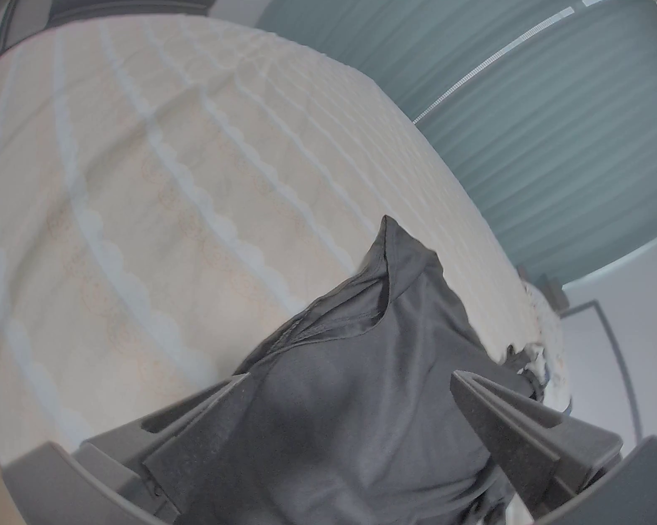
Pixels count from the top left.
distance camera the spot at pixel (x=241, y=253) 15.1cm
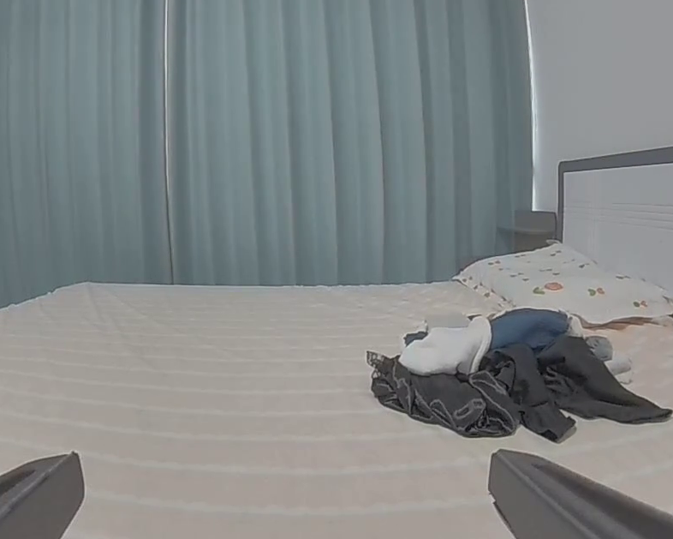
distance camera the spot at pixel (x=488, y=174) 197.3cm
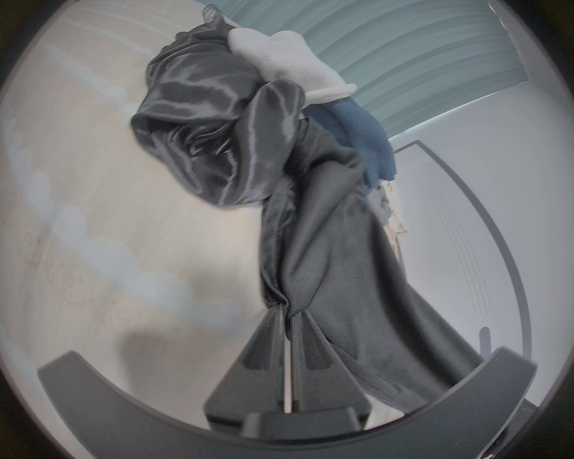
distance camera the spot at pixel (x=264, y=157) 8.7cm
